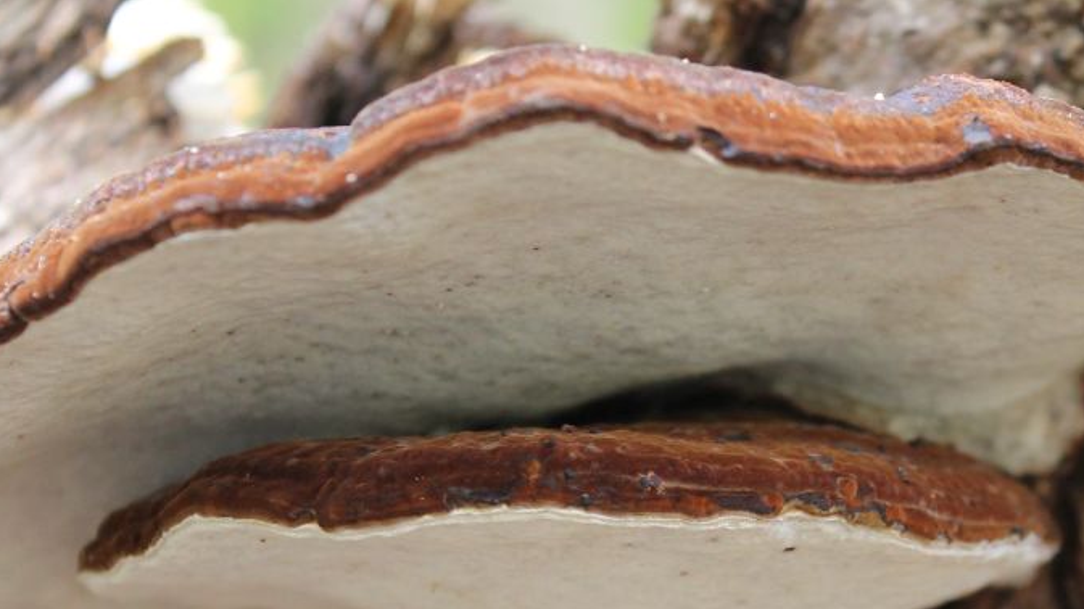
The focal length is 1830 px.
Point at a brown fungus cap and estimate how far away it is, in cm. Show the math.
Position in the image: (579, 538)
Edge pixels: (84, 553), (1050, 530)
Span in pixels = √((1050 − 84)² + (553 − 530)²) = 966 px
Actual span ≈ 7.3 cm
Distance = focal length × actual span ÷ span in pixels = 1830 × 7.3 ÷ 966 = 13.8 cm
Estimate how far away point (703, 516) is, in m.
0.13
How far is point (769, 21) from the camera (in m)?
0.18
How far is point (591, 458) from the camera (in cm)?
12.7
